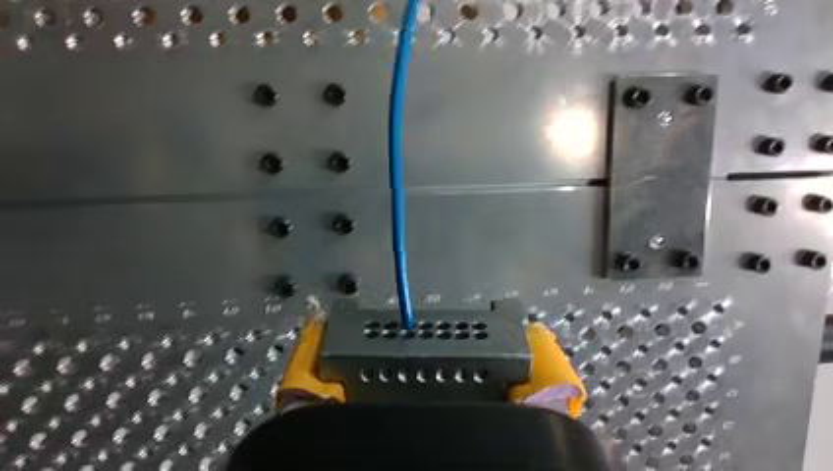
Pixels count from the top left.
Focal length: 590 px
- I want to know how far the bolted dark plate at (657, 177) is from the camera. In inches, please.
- Around 11.3 in.
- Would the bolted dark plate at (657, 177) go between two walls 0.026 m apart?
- Nope.
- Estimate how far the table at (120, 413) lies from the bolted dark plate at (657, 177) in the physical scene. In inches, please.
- Around 11.4 in.
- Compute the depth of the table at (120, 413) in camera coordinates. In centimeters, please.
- Around 29.7 cm.
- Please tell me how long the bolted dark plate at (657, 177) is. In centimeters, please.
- Around 9.8 cm.
